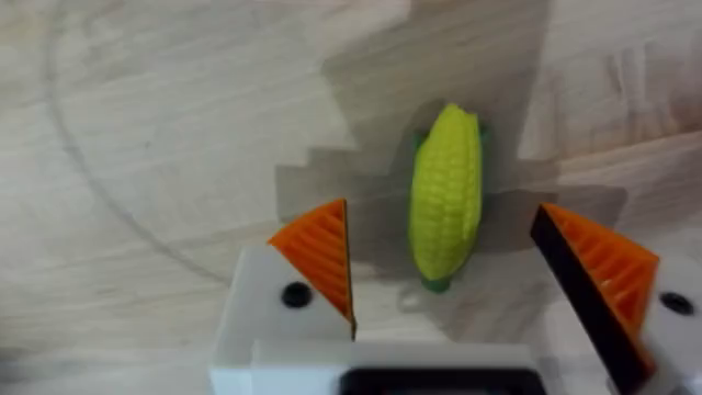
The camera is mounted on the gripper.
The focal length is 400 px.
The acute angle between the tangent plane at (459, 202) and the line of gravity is 82 degrees.
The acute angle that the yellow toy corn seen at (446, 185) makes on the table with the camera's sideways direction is 90 degrees.
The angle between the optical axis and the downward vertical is 27 degrees.
